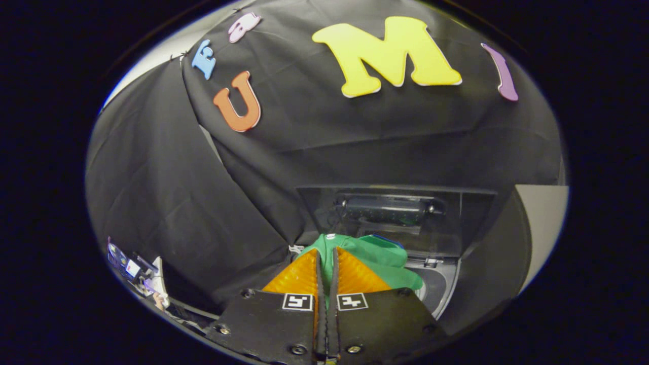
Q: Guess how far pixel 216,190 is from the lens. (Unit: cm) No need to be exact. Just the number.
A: 76
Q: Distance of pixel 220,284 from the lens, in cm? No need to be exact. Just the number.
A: 70
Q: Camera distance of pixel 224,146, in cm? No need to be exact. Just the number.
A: 75
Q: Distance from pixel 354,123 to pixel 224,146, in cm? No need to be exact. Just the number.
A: 71
